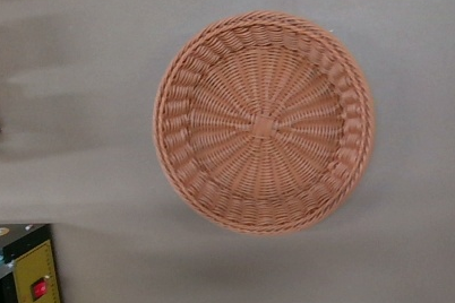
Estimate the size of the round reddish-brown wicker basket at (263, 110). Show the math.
Actual span ≈ 29.1 cm
Edges: (264, 11), (264, 233)
Apparent span = 233 − 11 = 222 px
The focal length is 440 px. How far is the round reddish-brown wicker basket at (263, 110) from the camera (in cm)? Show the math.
Distance = focal length × actual span ÷ apparent span = 440 × 29.1 ÷ 222 = 57.7 cm
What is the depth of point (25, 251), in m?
0.615
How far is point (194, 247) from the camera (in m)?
0.680
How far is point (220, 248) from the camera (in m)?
0.678
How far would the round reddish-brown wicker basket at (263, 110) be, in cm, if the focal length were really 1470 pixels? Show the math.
Distance = focal length × actual span ÷ apparent span = 1470 × 29.1 ÷ 222 = 192.7 cm
